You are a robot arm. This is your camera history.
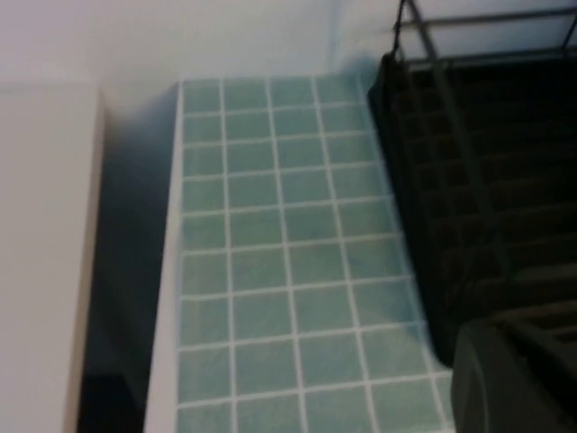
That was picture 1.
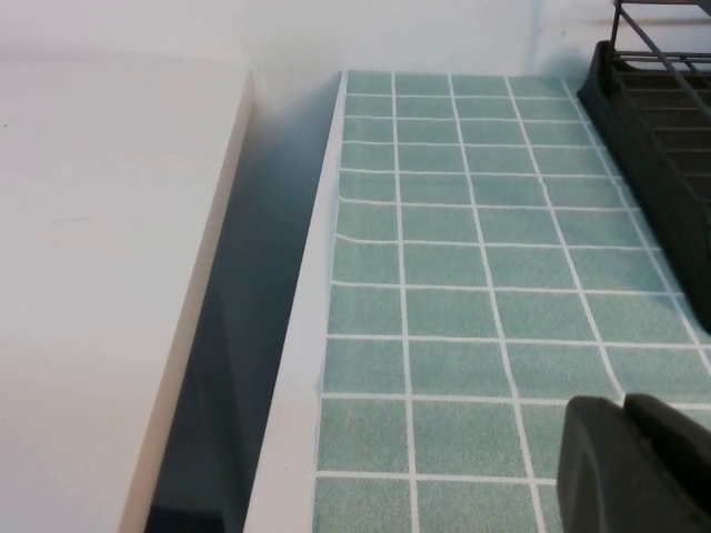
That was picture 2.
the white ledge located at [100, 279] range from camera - 40.3 cm
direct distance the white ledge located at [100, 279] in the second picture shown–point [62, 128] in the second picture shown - 21.0 cm
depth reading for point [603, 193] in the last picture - 47.6 cm
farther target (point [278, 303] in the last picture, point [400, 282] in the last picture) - Point [278, 303] in the last picture
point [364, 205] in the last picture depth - 46.0 cm
